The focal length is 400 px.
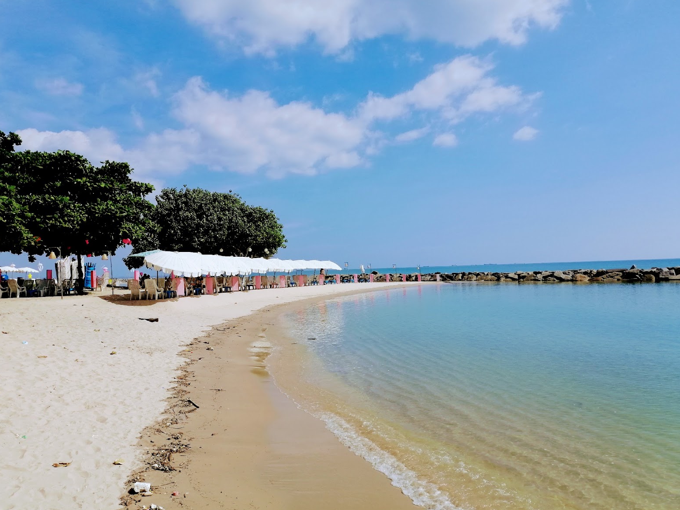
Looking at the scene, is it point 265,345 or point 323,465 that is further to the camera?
point 265,345

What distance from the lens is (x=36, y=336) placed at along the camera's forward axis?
9287mm

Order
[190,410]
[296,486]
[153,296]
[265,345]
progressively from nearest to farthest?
[296,486] → [190,410] → [265,345] → [153,296]

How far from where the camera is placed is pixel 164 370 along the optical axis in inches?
315

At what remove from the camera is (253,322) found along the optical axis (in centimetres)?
1685

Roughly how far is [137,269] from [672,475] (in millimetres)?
46788

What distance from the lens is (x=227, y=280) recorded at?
3134 cm

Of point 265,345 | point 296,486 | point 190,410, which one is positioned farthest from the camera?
point 265,345

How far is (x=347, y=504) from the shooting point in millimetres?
3713

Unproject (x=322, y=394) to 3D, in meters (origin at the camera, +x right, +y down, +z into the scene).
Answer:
(-0.33, 2.64, 7.51)

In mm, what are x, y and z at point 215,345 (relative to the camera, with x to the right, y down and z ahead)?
(-3559, 2607, 11350)

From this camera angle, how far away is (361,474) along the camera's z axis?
14.3ft

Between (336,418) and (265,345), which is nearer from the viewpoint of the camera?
(336,418)

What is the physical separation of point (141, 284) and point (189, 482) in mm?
24370

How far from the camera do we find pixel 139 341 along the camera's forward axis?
10.4 metres

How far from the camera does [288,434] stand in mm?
5443

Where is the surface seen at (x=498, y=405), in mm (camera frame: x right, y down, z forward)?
(2694, 2573, 6788)

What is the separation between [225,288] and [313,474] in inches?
1118

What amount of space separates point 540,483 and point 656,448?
2.17 m

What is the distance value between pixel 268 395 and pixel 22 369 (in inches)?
161

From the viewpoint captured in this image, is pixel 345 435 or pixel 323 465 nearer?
pixel 323 465

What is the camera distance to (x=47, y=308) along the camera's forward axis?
46.5ft

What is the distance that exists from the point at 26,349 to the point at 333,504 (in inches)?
297
